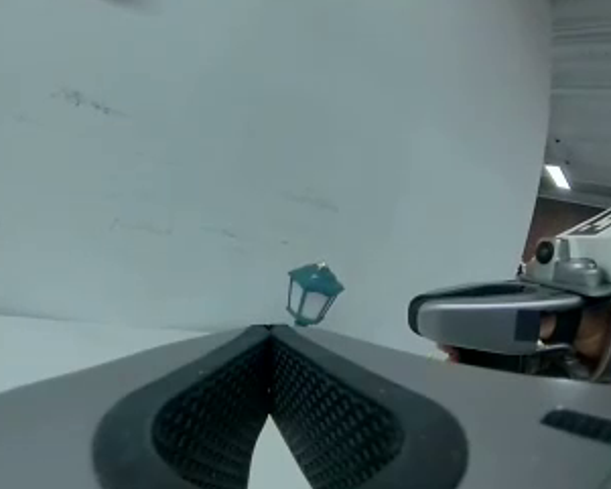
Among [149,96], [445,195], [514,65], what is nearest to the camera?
[149,96]

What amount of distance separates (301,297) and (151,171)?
0.277 meters

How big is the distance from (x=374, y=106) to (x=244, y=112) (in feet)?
1.007

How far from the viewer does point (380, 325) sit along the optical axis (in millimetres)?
850

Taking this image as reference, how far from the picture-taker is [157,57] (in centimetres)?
33.9

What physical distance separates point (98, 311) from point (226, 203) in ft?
0.860

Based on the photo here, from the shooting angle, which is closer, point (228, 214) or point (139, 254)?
point (139, 254)

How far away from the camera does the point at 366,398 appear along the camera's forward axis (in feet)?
0.246

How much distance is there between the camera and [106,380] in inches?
2.70

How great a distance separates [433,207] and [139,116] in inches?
30.38

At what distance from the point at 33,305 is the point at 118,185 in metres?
0.220

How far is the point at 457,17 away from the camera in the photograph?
27.82 inches

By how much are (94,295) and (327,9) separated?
0.639m

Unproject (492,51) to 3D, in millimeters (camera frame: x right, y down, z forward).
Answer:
(684, -633, 867)

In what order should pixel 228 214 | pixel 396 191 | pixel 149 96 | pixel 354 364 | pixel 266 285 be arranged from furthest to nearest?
pixel 396 191 → pixel 266 285 → pixel 228 214 → pixel 149 96 → pixel 354 364

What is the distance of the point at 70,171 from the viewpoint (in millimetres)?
325

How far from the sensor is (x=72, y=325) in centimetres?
37.9

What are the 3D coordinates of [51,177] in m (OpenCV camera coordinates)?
(-0.330, -0.073, 0.313)

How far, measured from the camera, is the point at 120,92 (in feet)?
1.076

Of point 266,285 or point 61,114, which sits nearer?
point 61,114

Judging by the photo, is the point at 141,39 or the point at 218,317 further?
the point at 218,317

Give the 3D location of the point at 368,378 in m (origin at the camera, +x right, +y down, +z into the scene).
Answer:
(0.018, 0.037, 0.085)

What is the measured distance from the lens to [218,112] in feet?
1.377
